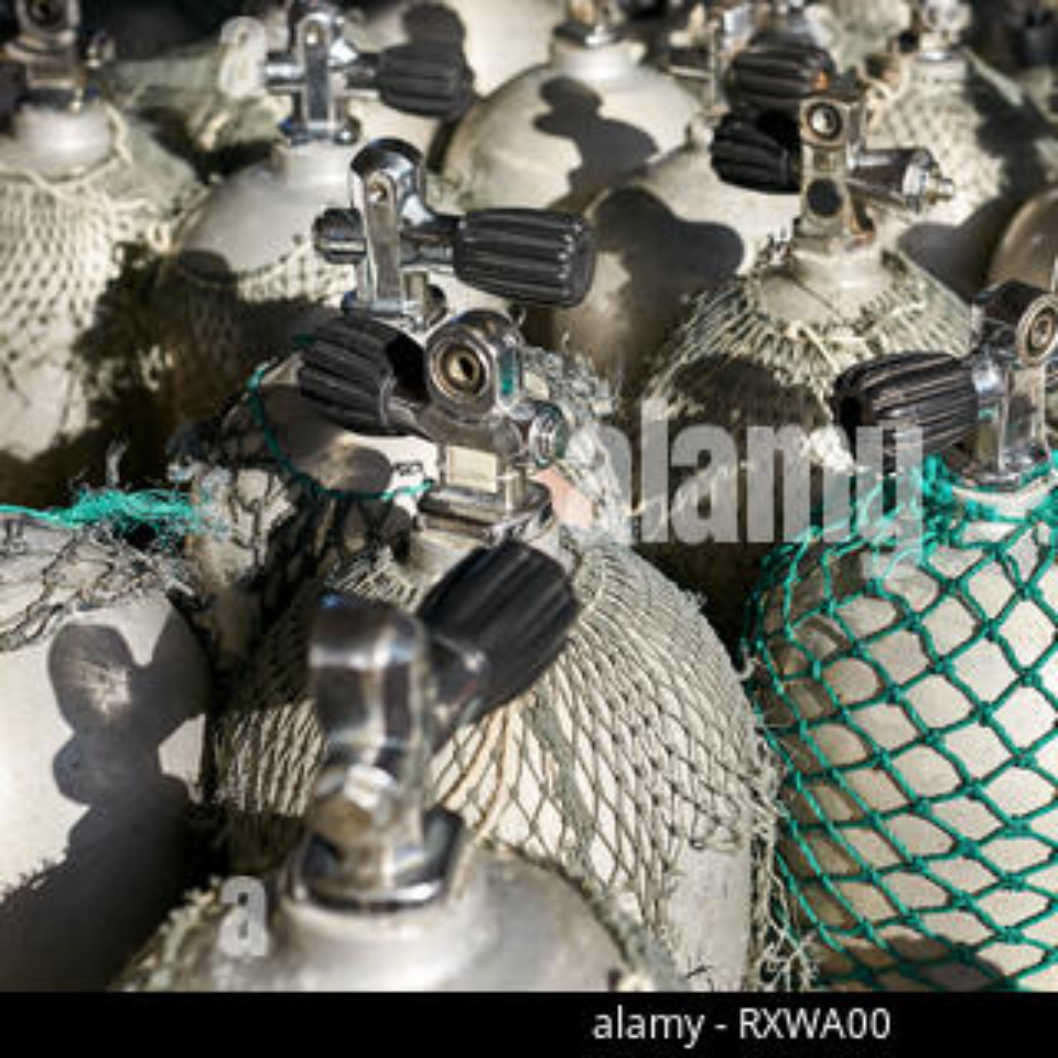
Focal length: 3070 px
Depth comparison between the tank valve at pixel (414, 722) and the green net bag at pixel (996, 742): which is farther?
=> Farther: the green net bag
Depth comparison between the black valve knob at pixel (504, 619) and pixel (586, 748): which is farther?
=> Farther: pixel (586, 748)
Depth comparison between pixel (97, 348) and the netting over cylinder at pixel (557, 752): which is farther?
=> Farther: pixel (97, 348)
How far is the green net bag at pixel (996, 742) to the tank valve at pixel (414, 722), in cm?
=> approx 33.8cm
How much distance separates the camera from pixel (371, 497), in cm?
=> 121.1cm from the camera.
